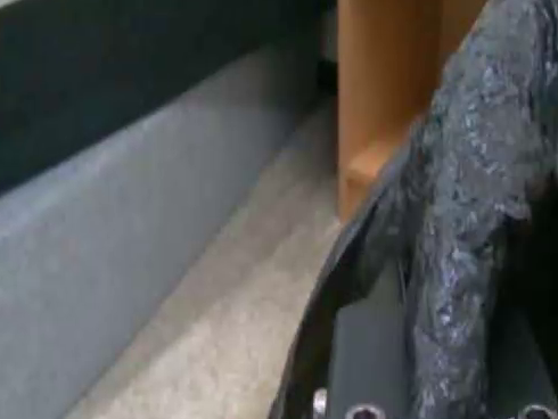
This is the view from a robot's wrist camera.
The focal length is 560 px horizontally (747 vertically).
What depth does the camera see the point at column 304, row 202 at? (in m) 0.862 meters
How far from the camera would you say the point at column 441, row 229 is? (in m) 0.096 meters
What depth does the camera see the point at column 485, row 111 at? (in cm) 10.1 centimeters
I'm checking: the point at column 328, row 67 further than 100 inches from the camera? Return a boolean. false
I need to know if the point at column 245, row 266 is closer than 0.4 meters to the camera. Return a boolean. false
